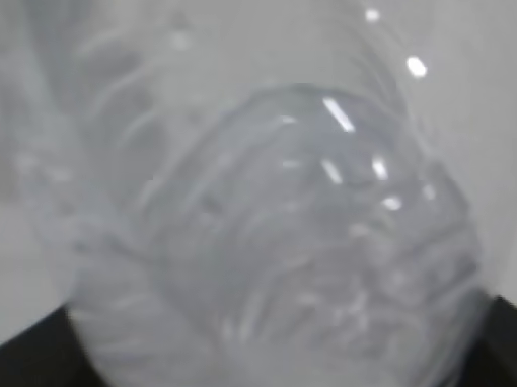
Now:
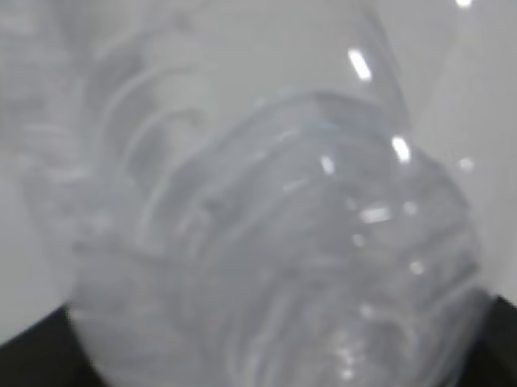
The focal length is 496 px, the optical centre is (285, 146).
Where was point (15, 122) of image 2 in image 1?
[34, 187]
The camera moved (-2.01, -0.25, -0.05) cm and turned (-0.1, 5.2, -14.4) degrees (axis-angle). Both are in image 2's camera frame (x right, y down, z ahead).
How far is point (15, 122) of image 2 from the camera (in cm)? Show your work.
In image 1: (34, 187)
Lens distortion: small
With the camera's turn undone = (34, 187) rotated by (0.1, -5.2, 14.4) degrees = (-27, 115)
Disparity in x = -27 − 15 = -42 px
Pixels from centre = -27 − 285 = -312 px
Depth = (focal length × move right − pixels from centre × move ahead) ÷ disparity = (496 × (-2.01) − (-312) × (-0.05)) ÷ (-42) = (-996.96 − 15.6) ÷ (-42) = -1012.56 ÷ (-42) = 24.1 cm
